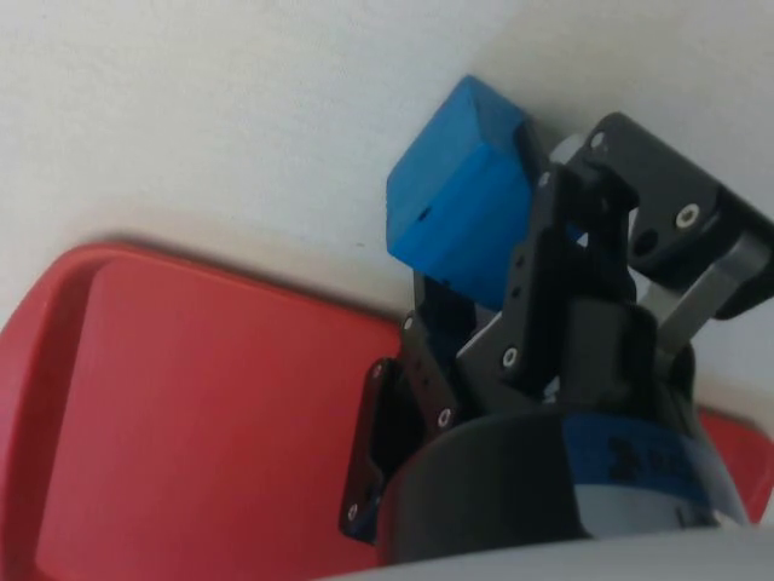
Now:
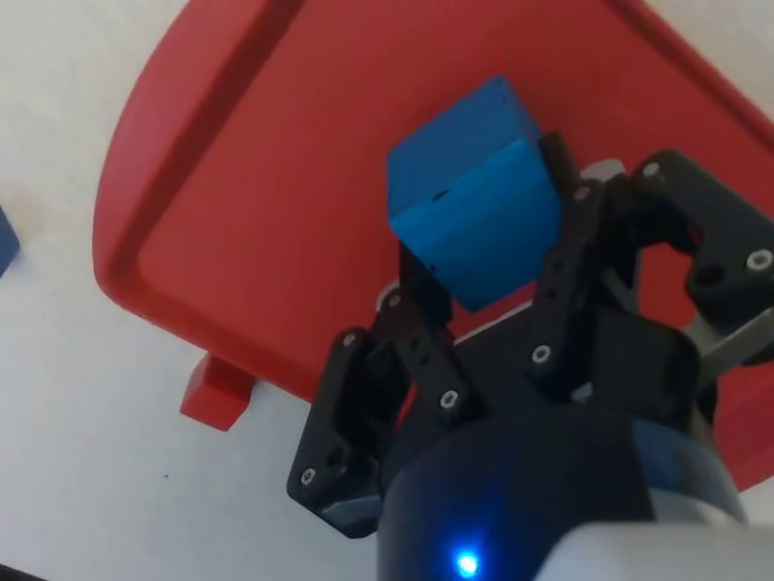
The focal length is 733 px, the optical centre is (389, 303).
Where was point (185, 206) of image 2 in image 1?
[55, 522]
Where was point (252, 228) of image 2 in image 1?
[117, 524]
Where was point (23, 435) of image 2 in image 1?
out of view
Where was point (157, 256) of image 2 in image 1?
[52, 560]
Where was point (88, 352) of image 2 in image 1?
out of view
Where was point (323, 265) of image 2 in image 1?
[192, 535]
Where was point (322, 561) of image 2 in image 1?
out of view
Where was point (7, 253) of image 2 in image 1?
out of view
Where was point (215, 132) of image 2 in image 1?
[50, 470]
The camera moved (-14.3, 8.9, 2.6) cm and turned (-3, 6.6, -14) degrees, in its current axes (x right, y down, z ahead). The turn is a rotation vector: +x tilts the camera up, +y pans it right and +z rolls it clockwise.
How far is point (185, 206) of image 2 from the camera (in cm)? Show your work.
Same point in image 1: (55, 522)
Lens distortion: small
Corrected for the turn = (55, 522) rotated by (3, -6.6, 14) degrees = (-90, 392)
Shift in x = -90 - 185 = -275 px
Pixels from centre = -90 - 389 = -479 px
Depth = (focal length * move right - pixels from centre * move ahead) / shift = (733 * (-14.3) - (-479) * 2.6) / (-275) = (-10481.9 - (-1245.4)) / (-275) = -9236.5 / (-275) = 33.6 cm
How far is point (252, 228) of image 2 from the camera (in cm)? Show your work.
Same point in image 1: (117, 524)
Lens distortion: small
Corrected for the turn = (117, 524) rotated by (3, -6.6, 14) degrees = (-23, 409)
Shift in x = -23 - 252 = -275 px
Pixels from centre = -23 - 389 = -412 px
Depth = (focal length * move right - pixels from centre * move ahead) / shift = (733 * (-14.3) - (-412) * 2.6) / (-275) = (-10481.9 - (-1071.2)) / (-275) = -9410.7 / (-275) = 34.2 cm
